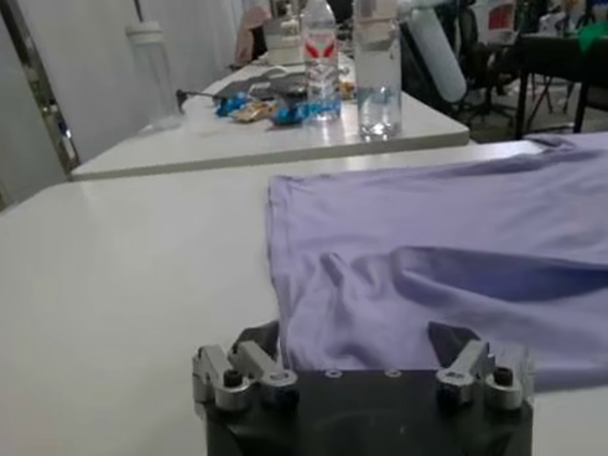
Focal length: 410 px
I need the actual distance from the spot at pixel <22, 364> to the spot at pixel <559, 420>, not the on-screen one. In millimeters, please. -> Roughly 281 millimetres
Guess how far the spot at pixel <412, 167> is from the lens. In millimeters, please. -> Roughly 452 millimetres
From the spot at pixel <566, 190>, how far is the spot at pixel <146, 241>, in millimeters? -> Roughly 387 millimetres
Which sits closer to the camera, the spot at pixel <559, 420> or the spot at pixel <22, 364>, in this frame? -> The spot at pixel <559, 420>
How far does the camera sit from the spot at pixel <566, 190>, in millimeters? -> Roughly 363 millimetres
What is the depth value of the spot at pixel <467, 320>, in millimeters? -> Roughly 247 millimetres
depth from camera for the spot at pixel <146, 241>
In millimeters, please. -> Roughly 374 millimetres
